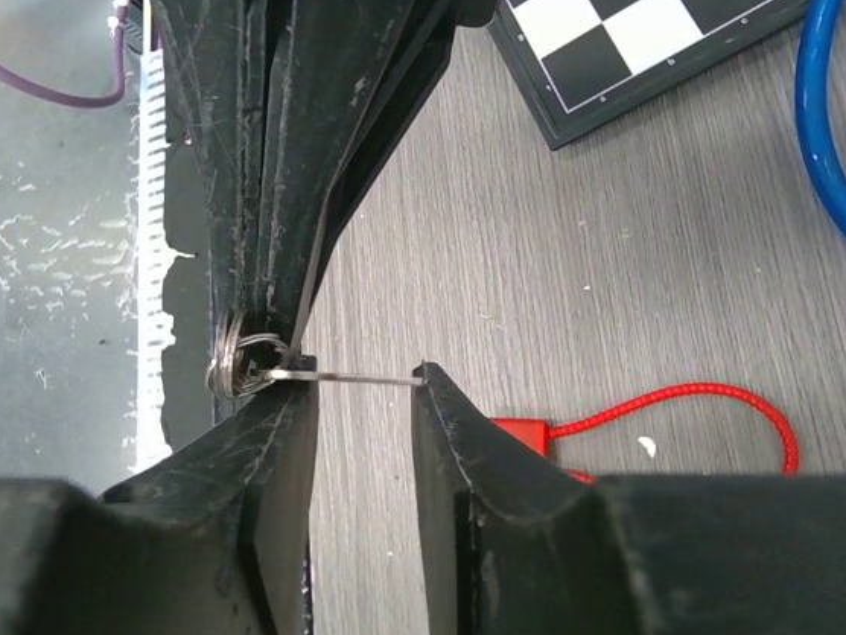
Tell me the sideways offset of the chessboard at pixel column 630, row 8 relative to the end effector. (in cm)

13.2 centimeters to the right.

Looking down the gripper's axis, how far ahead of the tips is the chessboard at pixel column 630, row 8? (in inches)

9.7 inches.

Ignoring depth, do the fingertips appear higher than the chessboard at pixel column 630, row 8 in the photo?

No.

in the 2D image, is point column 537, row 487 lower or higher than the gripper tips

Lower.

